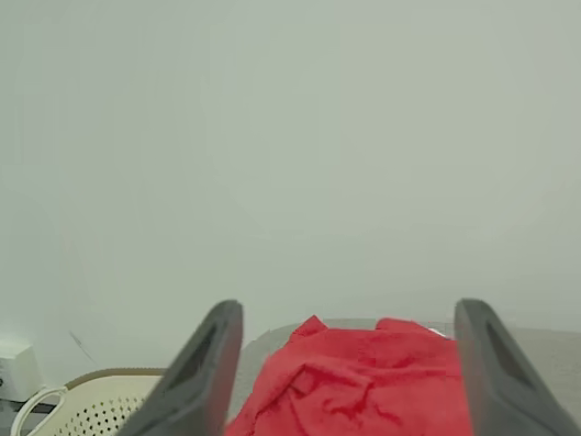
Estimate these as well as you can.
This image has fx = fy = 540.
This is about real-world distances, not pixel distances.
### I'm wondering how far point [197, 62] is from point [487, 32].
332 mm

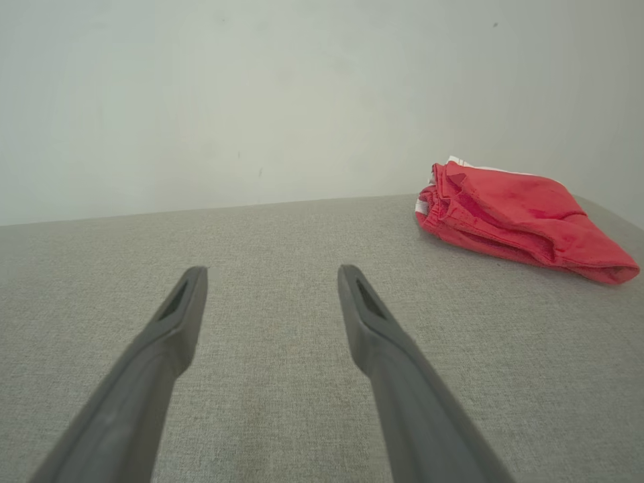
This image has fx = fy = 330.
### I'm wondering how far point [280, 132] is from point [53, 400].
474 mm

